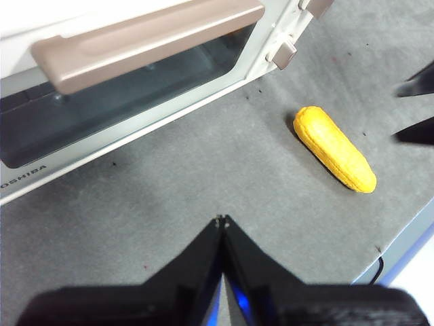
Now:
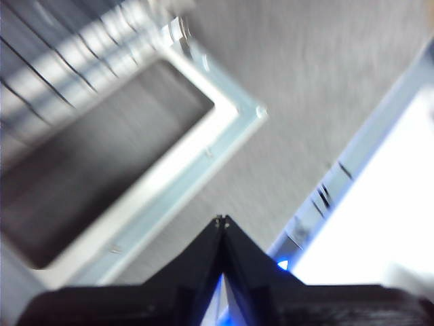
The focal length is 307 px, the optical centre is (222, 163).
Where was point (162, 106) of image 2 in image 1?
[227, 160]
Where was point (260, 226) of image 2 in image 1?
hidden
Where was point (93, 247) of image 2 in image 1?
hidden
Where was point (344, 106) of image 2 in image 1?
[400, 191]
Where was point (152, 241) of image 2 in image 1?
hidden
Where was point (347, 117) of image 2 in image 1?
[401, 203]
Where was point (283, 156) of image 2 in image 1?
[335, 231]
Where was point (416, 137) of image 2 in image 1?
out of view
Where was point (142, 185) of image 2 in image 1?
hidden
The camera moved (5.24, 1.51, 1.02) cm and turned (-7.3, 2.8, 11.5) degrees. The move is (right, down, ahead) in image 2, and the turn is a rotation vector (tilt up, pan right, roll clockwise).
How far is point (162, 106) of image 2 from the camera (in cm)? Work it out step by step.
Same point in image 1: (227, 160)
Lens distortion: small
With the camera's turn undone = (227, 160) rotated by (7.3, -2.8, -11.5) degrees = (207, 121)
Disparity in x = 207 - 162 = 45 px
Pixels from centre = 207 - 222 = -15 px
Depth = (focal length · move right - pixels from centre · move ahead) / disparity = (307 · 5.24 - (-15) · 1.02) / 45 = (1608.68 - (-15.3)) / 45 = 1623.98 / 45 = 36.1 cm
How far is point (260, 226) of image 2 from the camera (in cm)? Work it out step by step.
Same point in image 1: hidden, so can't triangulate
Estimated depth ≈ 34.1 cm
